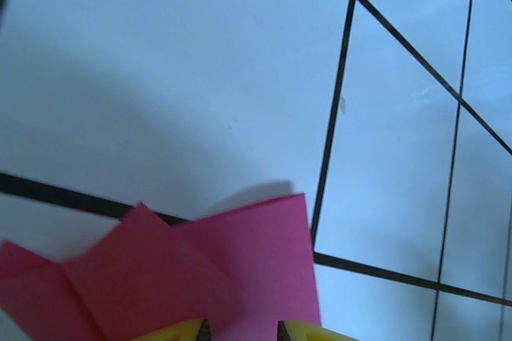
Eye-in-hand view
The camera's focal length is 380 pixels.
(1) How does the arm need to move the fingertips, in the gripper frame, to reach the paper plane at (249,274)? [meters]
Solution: right 0.002 m, up 0.005 m, forward 0.018 m
